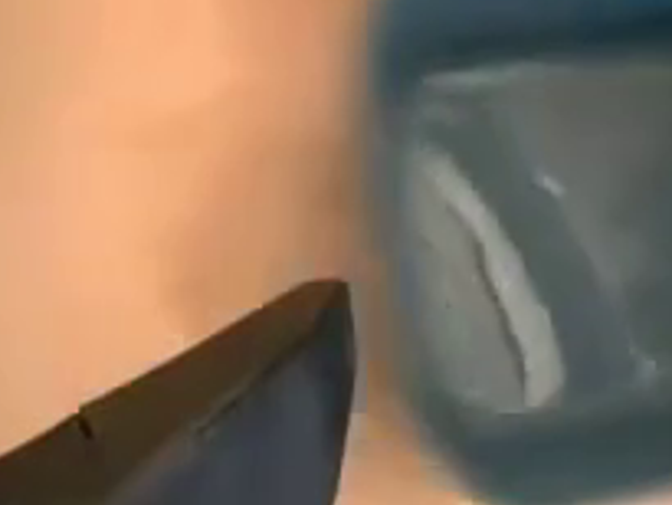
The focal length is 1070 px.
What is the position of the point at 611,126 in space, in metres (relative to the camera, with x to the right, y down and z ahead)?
(0.088, -0.040, 0.334)

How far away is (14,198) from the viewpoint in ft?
1.056

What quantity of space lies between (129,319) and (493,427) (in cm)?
10.7

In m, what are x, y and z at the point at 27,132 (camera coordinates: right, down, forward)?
(-0.084, -0.035, 0.325)

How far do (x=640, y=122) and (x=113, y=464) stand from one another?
11.38 inches

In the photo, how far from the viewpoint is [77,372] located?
31.6 centimetres

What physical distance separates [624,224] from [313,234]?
0.097 metres

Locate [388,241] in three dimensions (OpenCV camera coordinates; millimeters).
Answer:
(17, -4, 325)

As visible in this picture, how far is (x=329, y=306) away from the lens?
0.101 meters

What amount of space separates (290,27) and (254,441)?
0.263m

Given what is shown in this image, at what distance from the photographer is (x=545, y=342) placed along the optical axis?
0.323m

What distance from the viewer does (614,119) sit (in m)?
0.335

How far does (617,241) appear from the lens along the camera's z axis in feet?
1.078

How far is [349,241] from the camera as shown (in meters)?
0.325

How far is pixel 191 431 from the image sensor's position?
3.07 inches

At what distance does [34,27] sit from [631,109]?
0.181m

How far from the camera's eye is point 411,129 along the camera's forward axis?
331 mm
